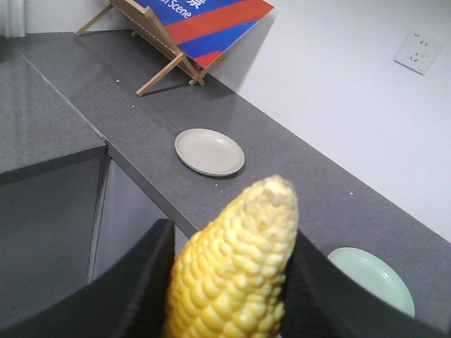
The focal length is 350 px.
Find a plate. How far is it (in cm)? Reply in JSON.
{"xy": [208, 151], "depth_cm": 98.0}
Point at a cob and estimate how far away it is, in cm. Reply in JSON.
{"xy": [227, 274], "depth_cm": 9.4}
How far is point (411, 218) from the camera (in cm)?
103.6
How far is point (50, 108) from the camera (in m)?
0.933
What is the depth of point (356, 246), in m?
0.872
